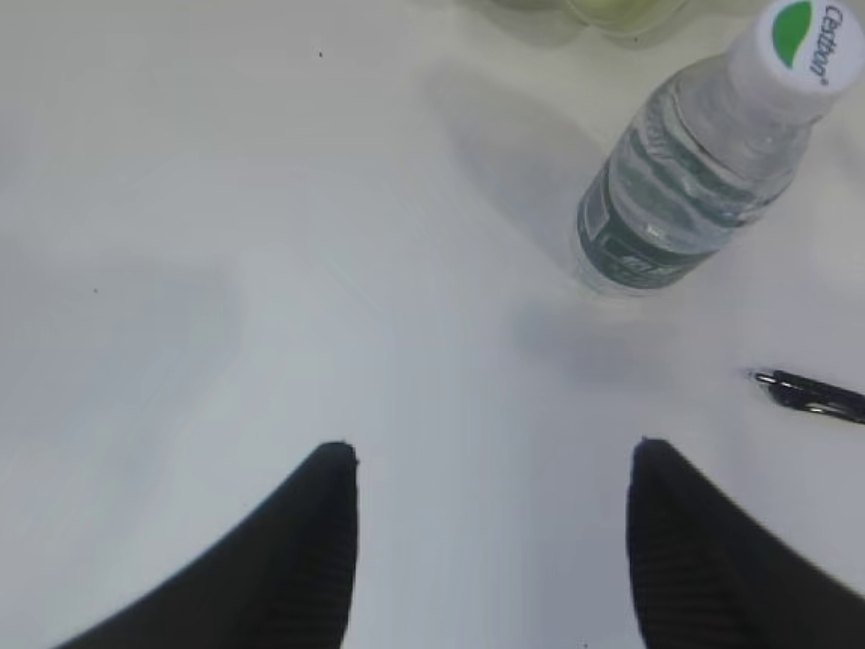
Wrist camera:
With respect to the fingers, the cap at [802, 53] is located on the right.
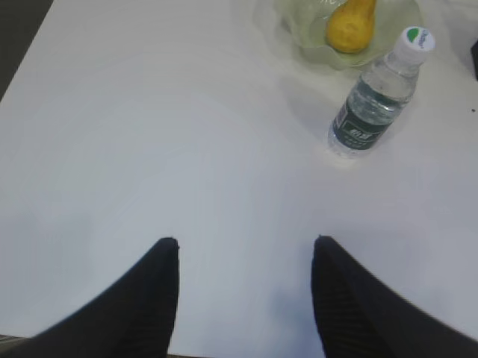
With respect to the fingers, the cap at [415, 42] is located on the right.
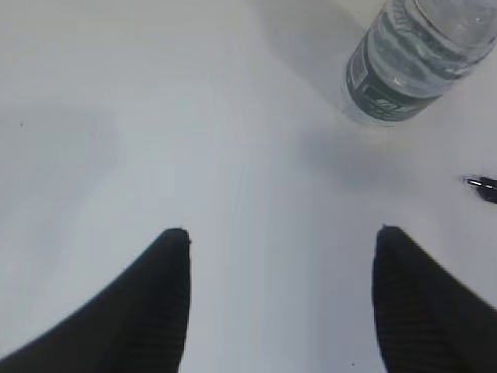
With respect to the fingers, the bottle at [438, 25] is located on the right.
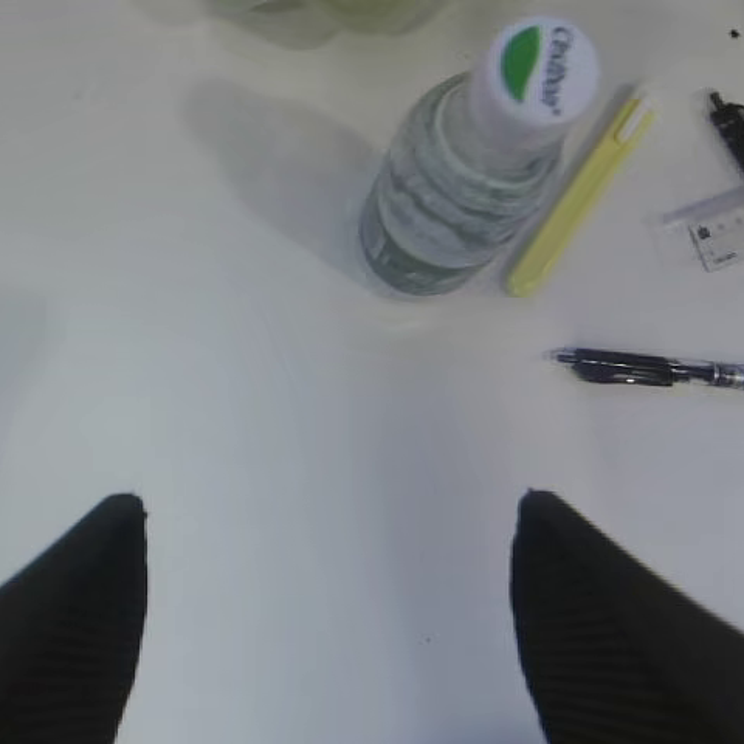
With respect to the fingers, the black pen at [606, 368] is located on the right.
